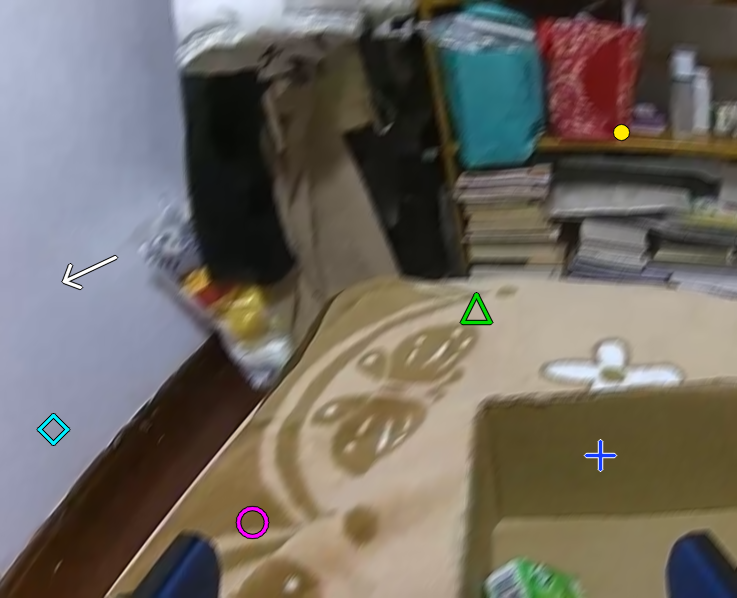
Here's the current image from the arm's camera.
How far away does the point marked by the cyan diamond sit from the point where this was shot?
95.1 cm

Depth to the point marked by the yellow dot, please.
94.4 cm

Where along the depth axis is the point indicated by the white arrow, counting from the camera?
96.6 cm

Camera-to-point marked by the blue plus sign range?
24.2 cm

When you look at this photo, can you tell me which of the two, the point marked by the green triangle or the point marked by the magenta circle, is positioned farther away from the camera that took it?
the point marked by the green triangle

